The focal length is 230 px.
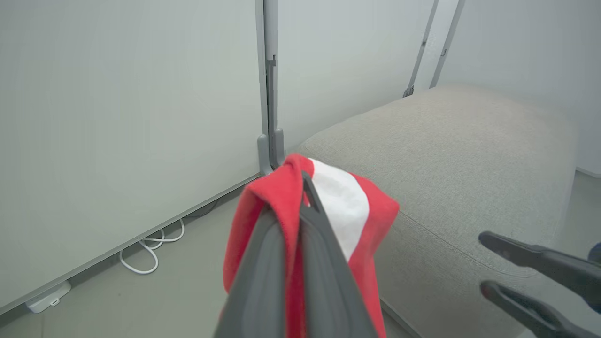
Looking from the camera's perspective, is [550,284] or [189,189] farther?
[189,189]

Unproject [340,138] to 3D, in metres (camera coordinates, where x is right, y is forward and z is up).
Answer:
(0.103, 0.592, 0.063)

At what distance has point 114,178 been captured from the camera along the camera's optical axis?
539mm

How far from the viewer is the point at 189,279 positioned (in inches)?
24.78

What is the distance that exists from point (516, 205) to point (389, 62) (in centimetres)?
101.7

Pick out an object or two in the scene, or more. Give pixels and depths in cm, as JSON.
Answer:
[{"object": "seat", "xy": [470, 155], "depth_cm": 50.9}, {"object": "held garment", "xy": [287, 195], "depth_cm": 8.1}]

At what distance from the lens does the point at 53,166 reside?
443mm

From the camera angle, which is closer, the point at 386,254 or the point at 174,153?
the point at 386,254

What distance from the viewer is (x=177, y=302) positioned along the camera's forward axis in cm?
57.9

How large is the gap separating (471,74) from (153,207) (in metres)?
1.623

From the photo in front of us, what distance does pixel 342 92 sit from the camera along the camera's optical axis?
40.84 inches

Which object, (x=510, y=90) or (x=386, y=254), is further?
(x=510, y=90)

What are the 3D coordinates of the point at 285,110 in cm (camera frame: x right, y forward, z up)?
(-5.7, 84.8, 19.6)

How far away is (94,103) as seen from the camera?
450 mm

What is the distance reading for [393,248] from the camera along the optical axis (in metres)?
0.418

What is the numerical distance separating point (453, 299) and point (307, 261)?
16.57 inches

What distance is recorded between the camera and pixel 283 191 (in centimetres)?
8.2

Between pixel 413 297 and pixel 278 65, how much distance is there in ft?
2.311
